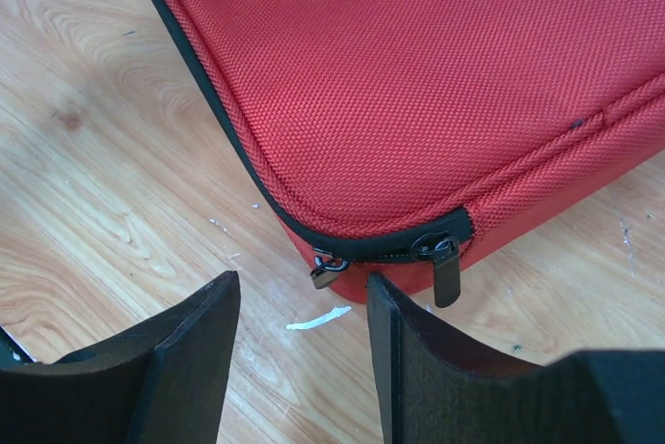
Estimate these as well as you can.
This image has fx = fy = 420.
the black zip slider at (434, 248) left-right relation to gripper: Right
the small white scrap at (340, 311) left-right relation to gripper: Right
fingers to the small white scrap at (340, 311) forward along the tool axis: 2.3 centimetres
